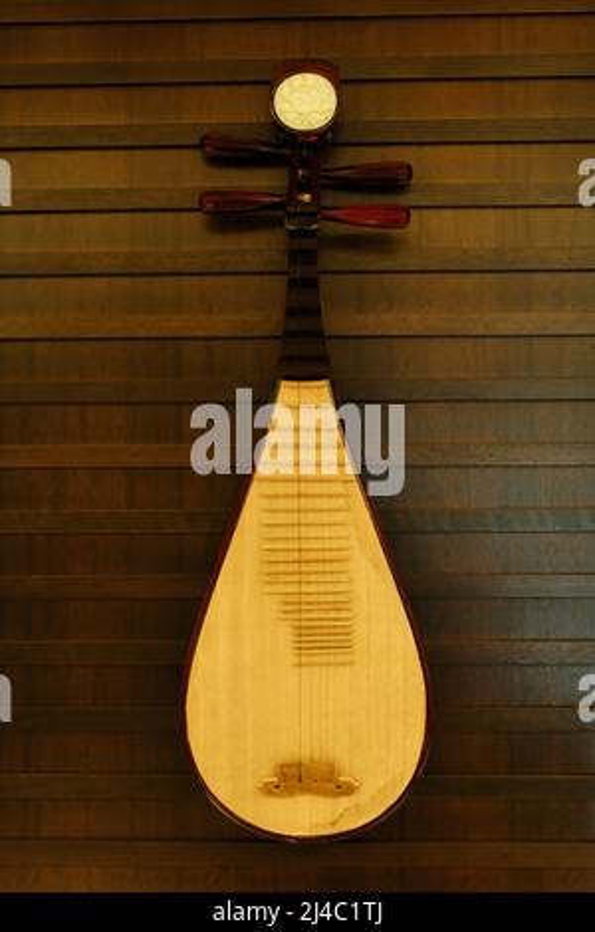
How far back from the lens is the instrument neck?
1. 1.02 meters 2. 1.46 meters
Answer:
2
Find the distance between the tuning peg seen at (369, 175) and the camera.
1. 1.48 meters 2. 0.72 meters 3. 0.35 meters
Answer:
1
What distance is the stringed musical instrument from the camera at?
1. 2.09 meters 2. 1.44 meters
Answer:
2
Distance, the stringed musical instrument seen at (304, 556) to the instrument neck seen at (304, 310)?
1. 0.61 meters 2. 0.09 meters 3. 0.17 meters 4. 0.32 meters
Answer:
4
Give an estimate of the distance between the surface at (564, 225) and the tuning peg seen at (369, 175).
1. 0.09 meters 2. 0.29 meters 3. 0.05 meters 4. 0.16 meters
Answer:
2
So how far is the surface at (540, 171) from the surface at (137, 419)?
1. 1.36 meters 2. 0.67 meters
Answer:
2
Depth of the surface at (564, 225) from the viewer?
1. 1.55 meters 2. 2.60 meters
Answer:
1
